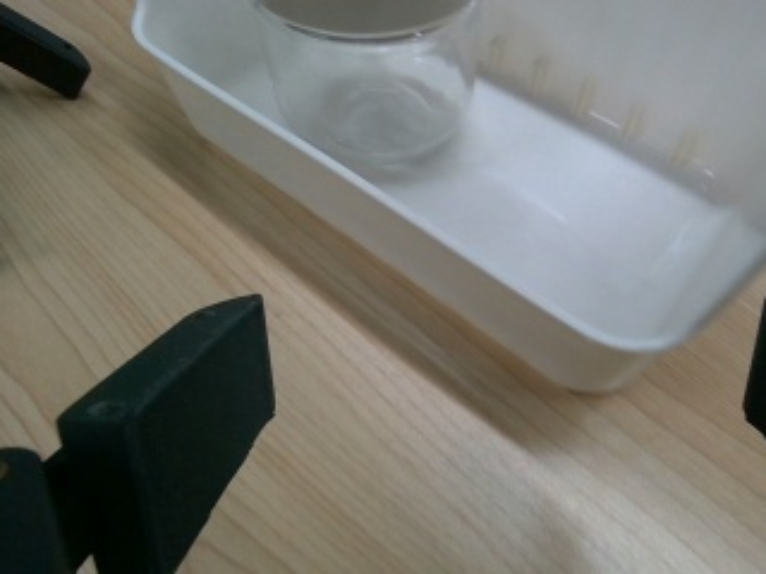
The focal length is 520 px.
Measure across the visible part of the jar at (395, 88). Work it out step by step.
Real size: about 7.4 cm
Endpoints: (274, 88), (470, 88)
Size in pixels = 470 - 274 = 196 px
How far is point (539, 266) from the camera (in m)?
0.197
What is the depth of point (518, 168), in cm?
22.4
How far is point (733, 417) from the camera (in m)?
0.171
